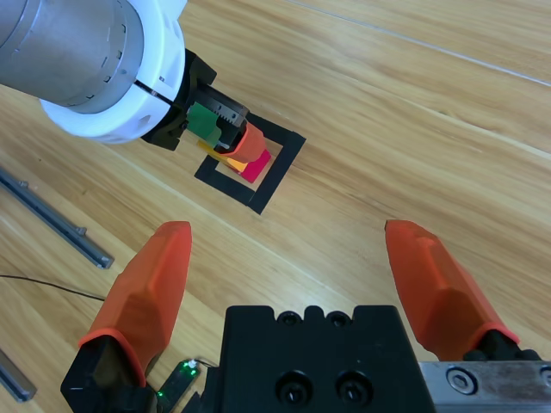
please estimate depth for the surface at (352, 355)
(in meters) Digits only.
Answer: 0.074
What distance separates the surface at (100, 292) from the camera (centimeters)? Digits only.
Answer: 42.0
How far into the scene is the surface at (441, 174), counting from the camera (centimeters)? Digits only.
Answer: 34.1
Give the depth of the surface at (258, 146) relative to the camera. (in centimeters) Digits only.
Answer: 30.1
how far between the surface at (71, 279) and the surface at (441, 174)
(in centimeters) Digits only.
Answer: 46.2
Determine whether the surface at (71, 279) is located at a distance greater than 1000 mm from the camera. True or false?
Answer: False.
